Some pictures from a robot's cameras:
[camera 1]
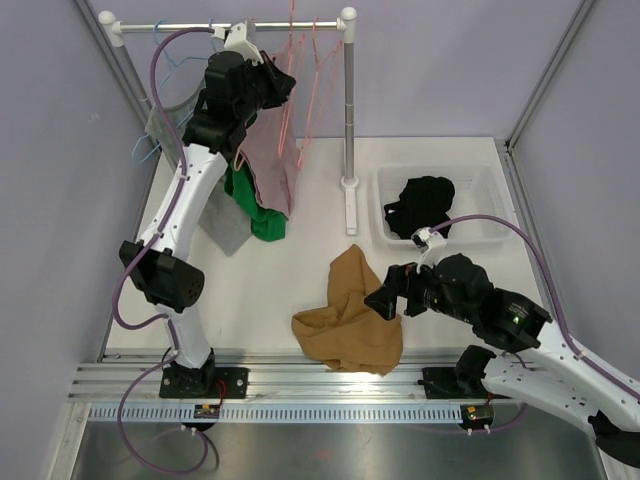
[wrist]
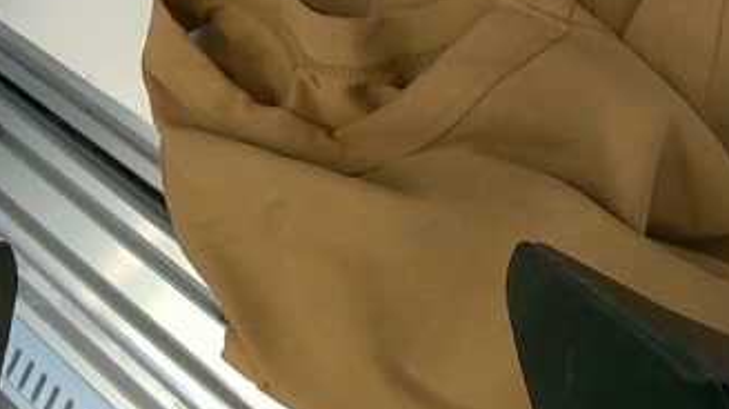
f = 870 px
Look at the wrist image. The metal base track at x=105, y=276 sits 17.1 inches from the camera.
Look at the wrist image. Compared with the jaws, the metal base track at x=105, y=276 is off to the left.
